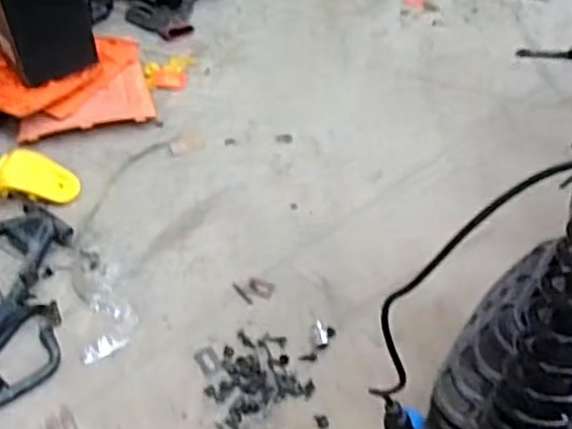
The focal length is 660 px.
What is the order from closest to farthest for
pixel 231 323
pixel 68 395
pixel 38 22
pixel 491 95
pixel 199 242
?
1. pixel 68 395
2. pixel 231 323
3. pixel 199 242
4. pixel 38 22
5. pixel 491 95

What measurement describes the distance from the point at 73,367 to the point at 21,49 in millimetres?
636

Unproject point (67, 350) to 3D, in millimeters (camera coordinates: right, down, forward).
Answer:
(-307, 191, 900)

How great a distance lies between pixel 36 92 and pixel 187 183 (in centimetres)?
37.3

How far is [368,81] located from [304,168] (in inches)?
12.10

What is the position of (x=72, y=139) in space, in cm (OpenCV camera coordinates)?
(-40.5, -14.1, 121.9)

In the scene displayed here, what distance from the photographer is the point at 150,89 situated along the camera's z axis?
1.337m

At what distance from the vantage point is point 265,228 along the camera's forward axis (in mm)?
1085

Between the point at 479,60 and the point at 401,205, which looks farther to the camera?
the point at 479,60

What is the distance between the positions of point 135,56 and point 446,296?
81.2 cm

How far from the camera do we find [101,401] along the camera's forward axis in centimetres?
85.5

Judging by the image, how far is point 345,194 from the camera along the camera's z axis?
1.142 meters

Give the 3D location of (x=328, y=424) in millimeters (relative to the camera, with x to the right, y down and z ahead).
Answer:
(51, 265, 844)

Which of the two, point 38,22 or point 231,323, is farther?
point 38,22

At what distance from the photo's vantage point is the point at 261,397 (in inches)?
34.05

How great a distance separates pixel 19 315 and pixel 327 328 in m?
0.442

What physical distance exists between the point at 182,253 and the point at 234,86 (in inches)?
18.45

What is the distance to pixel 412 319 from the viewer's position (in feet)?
3.058

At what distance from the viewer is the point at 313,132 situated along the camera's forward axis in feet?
4.118

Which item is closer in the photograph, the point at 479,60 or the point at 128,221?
the point at 128,221

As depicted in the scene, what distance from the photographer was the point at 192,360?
2.956 ft

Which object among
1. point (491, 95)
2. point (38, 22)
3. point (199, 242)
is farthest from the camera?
point (491, 95)

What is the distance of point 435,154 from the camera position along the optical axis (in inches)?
48.16
